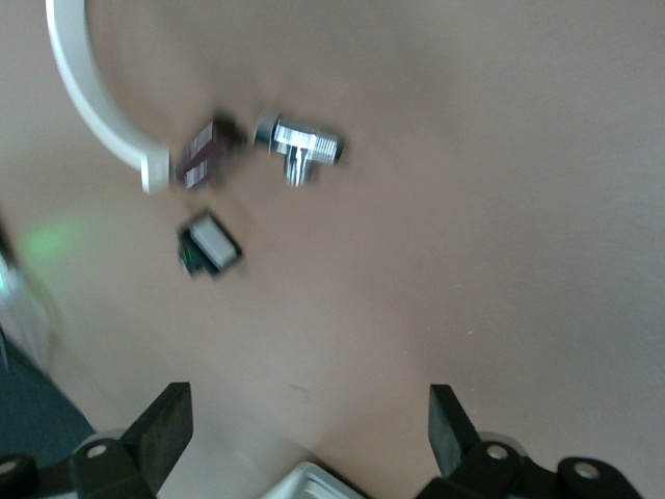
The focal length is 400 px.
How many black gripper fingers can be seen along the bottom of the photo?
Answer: Two fingers
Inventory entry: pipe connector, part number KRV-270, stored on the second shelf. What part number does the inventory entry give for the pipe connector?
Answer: The part number given is KRV-270.
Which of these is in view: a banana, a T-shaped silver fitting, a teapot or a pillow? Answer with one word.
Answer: Fitting
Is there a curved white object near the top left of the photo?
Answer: Yes, there is.
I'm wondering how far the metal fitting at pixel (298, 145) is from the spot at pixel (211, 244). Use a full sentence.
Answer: The estimated distance from the metal fitting at pixel (298, 145) to the spot at pixel (211, 244) is 12.4 centimeters.
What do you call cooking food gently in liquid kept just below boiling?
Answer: Simmering
